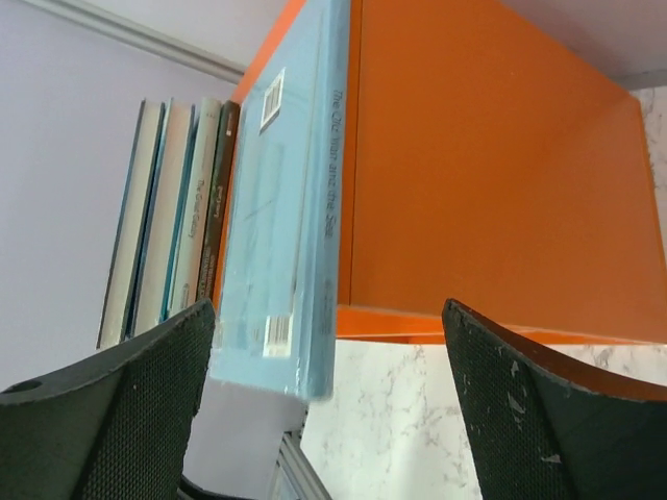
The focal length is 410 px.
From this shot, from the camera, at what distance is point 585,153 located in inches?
12.22

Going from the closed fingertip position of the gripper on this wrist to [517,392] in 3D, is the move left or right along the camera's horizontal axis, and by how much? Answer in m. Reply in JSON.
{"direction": "right", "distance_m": 0.043}

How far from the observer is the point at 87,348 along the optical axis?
718mm

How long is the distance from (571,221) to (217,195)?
0.283 meters

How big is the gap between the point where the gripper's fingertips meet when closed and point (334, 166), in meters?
0.070

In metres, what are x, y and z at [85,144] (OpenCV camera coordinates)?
(-0.401, -0.175, 0.660)

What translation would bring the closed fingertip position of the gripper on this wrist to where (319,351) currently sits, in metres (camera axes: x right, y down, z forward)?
(-0.003, 0.019, 0.013)

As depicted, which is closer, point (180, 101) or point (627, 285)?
point (627, 285)

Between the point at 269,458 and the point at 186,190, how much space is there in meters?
0.799

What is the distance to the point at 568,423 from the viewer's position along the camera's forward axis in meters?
0.071

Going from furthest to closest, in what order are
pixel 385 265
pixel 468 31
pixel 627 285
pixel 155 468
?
pixel 627 285 > pixel 468 31 > pixel 385 265 > pixel 155 468

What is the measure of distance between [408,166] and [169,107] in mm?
247

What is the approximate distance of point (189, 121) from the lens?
36.8 centimetres

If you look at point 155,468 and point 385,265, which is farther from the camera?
point 385,265

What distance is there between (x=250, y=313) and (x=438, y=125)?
152 millimetres

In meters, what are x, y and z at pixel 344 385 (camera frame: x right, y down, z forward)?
(0.025, 0.255, 0.771)

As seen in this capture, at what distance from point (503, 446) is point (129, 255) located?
31.9 cm

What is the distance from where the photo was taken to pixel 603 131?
33.1 centimetres

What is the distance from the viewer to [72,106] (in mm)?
643

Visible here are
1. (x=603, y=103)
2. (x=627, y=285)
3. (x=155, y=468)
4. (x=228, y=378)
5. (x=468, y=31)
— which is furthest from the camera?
(x=603, y=103)

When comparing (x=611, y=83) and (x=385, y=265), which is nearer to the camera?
(x=385, y=265)

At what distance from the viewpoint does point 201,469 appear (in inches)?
34.18

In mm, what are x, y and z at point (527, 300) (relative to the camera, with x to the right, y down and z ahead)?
(120, 30, 247)

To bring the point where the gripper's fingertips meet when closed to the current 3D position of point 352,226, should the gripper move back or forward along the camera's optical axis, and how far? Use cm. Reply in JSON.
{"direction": "forward", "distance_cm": 4.5}

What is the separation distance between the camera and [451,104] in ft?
0.803

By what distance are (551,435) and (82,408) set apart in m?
0.086

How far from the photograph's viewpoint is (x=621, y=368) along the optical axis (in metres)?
0.379
